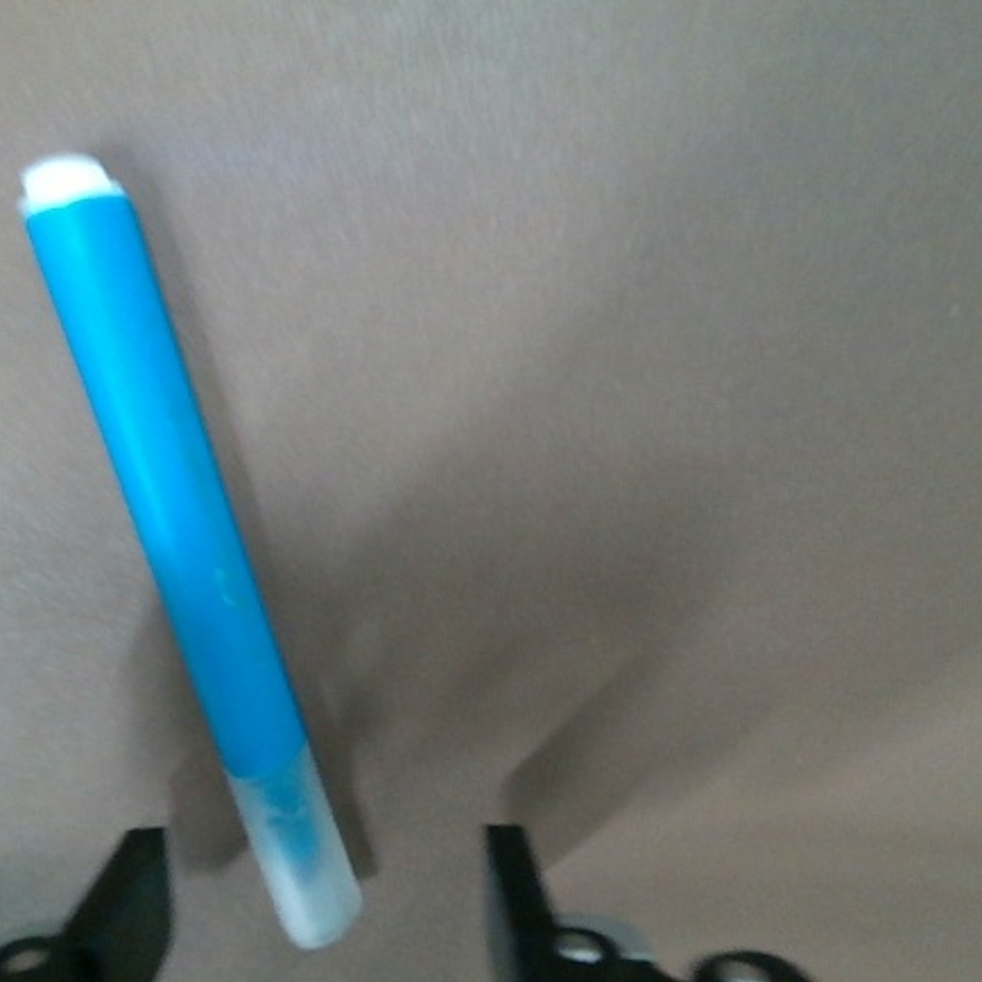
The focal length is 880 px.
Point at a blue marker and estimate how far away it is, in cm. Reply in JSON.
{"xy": [78, 213], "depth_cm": 12.1}
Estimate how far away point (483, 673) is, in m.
0.154
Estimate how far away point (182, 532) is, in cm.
13.6
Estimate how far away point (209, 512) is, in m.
0.137
